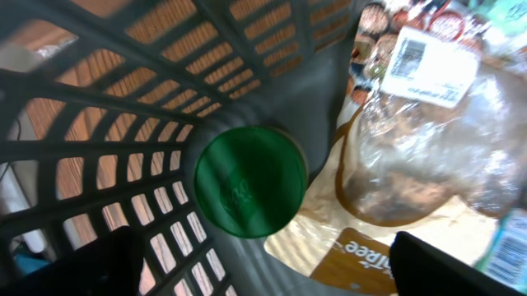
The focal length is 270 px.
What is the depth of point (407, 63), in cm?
16.8
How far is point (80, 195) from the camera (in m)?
0.143
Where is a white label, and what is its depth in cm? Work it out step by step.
Location: (432, 67)
Edge pixels: (392, 57), (469, 85)
Apparent size = √((469 − 392)² + (85 − 57)²) = 82 px
Physical size ≈ 5.1 cm
Depth = focal length × physical size ÷ apparent size = 270 × 5.1 ÷ 82 = 16.8 cm
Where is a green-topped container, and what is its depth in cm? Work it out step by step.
Location: (251, 169)
Edge pixels: (194, 182), (306, 182)
Apparent size = 306 − 194 = 112 px
Physical size ≈ 6.6 cm
Depth = focal length × physical size ÷ apparent size = 270 × 6.6 ÷ 112 = 15.9 cm
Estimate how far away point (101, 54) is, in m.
0.102
